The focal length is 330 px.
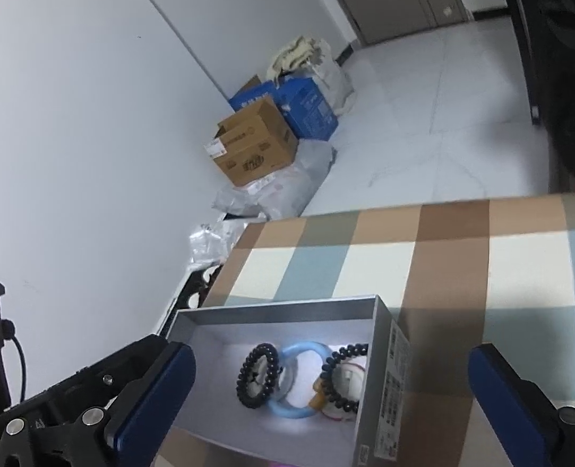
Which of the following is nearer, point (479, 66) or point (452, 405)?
point (452, 405)

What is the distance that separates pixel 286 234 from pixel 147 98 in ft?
3.186

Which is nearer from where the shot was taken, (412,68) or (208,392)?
(208,392)

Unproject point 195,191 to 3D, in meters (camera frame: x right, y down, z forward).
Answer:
(-0.346, -0.158, 1.191)

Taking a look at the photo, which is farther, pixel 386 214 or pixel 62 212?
pixel 62 212

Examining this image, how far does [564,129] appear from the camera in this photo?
0.289 metres

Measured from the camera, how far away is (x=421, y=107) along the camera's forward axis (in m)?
1.182

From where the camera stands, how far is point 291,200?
3.555 ft

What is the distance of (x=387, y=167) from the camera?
3.414 feet

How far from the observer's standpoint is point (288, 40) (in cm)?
164.1

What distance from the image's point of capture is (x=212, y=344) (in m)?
0.286

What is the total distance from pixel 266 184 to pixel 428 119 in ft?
2.147

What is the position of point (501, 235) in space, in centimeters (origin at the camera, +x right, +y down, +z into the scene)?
(15.9, 0.0, 20.8)

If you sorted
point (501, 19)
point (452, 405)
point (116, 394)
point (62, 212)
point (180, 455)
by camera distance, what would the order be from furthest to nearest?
point (501, 19)
point (62, 212)
point (180, 455)
point (452, 405)
point (116, 394)

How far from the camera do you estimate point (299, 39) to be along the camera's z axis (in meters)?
1.250

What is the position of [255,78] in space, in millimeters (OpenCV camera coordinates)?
(-171, -731, 1424)

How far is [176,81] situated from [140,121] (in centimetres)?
23.4

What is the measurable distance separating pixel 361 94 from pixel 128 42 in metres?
1.148

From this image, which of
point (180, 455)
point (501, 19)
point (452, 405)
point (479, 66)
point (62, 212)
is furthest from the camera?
point (501, 19)

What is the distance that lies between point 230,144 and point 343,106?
672 millimetres

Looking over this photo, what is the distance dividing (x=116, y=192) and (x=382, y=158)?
0.902m

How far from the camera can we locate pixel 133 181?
100.3 centimetres

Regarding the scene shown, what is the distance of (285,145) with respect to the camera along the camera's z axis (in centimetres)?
113.1
